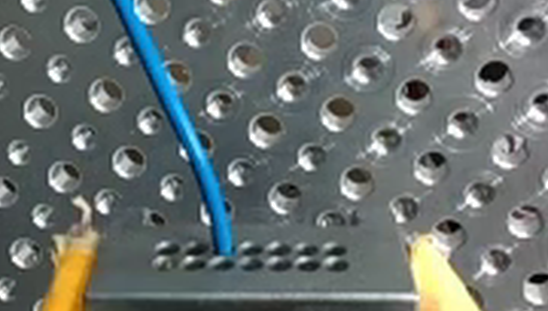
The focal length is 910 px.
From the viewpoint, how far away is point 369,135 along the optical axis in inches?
9.53

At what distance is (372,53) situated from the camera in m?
0.235

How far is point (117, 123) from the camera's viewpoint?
0.250 m

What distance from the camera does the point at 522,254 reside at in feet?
0.816

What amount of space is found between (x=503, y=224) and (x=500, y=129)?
0.026 meters

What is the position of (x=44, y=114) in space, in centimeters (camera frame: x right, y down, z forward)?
(-6.5, -1.2, 25.6)

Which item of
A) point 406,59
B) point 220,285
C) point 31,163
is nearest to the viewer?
point 220,285

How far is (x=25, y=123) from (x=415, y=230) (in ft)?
0.366

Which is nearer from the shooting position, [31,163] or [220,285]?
[220,285]

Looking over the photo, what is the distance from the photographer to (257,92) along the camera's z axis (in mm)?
242

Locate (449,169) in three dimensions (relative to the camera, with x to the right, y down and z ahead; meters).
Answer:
(0.046, 0.004, 0.243)

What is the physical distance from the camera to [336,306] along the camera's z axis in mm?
112

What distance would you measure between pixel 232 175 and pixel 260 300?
14.1 centimetres

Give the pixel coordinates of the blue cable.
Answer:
(150,62)

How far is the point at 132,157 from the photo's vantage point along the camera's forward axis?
0.256 meters

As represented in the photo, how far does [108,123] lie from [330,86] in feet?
0.203

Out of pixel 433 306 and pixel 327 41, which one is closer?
pixel 433 306

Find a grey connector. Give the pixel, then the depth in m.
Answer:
[251,275], 0.115 m

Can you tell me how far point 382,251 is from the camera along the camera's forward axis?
12.0 cm
